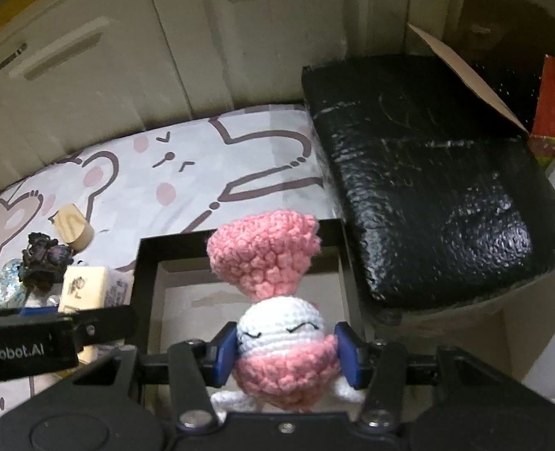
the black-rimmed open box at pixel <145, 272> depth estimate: 286 mm
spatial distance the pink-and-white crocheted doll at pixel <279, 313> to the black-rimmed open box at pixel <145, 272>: 208 mm
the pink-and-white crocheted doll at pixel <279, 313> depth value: 126 mm
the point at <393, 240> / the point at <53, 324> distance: 243 mm
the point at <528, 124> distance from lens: 288 mm
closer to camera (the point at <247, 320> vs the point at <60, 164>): The point at <247, 320>
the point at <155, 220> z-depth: 385 mm
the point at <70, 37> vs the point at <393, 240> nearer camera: The point at <393, 240>
